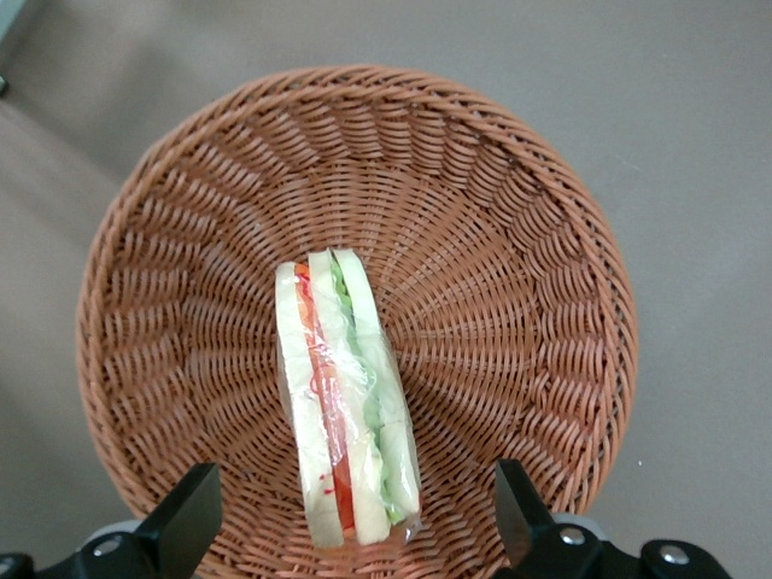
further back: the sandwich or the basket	the basket
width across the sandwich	2 inches
